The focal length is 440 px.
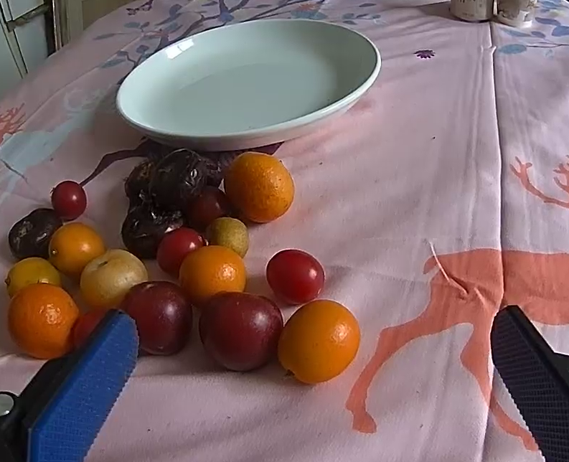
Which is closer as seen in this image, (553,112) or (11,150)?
(553,112)

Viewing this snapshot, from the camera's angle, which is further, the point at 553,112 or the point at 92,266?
the point at 553,112

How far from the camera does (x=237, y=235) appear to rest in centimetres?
26.3

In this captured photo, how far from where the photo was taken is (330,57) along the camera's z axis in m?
0.439

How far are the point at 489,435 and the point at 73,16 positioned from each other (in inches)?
67.45

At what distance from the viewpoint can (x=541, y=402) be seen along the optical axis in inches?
3.10

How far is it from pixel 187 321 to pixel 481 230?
0.183 m

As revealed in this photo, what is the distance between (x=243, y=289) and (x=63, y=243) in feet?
0.385

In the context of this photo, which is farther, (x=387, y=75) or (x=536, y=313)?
(x=387, y=75)

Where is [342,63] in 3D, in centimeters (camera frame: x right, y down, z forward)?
(5.8, -16.9, 42.3)

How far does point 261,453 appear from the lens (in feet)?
0.575

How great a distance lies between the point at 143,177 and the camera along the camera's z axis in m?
0.313

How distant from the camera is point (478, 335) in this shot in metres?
0.207

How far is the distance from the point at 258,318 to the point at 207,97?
288mm

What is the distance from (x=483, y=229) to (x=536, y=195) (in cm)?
5.7

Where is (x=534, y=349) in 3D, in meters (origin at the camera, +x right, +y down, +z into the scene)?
(0.055, 0.028, 0.085)

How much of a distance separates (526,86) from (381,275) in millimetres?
281

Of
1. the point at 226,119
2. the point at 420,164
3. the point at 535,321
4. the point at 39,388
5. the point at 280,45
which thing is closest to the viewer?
the point at 39,388

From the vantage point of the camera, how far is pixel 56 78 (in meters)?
0.533

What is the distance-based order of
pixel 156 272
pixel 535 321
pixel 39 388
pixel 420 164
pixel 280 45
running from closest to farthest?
pixel 39 388, pixel 535 321, pixel 156 272, pixel 420 164, pixel 280 45

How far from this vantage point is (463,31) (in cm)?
49.6

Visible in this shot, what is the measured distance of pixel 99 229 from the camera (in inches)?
12.20

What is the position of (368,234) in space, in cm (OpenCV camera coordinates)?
(5.2, 0.2, 27.3)
